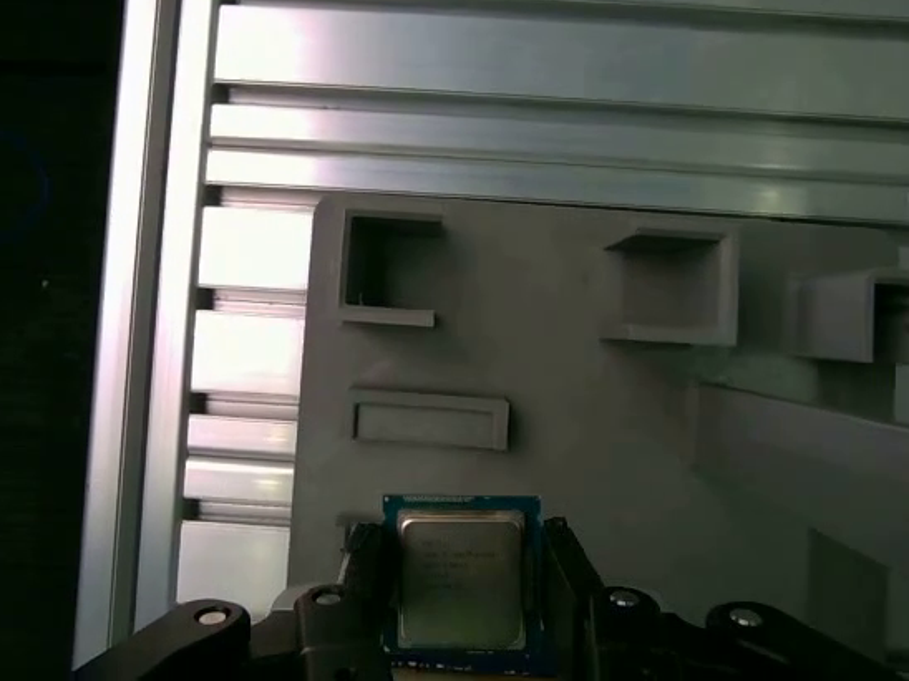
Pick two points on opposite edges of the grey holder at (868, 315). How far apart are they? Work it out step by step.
Real span ≈ 2.8 cm
Edges: (870, 270), (870, 362)
Span in the image = 362 - 270 = 92 px
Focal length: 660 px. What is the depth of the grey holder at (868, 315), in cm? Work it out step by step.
Distance = focal length * real span / span in the image = 660 * 2.8 / 92 = 20.1 cm
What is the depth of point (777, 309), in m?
0.243
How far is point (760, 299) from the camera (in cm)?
24.3
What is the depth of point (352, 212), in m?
0.210
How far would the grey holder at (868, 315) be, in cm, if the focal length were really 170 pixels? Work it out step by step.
Distance = focal length * real span / span in the image = 170 * 2.8 / 92 = 5.2 cm
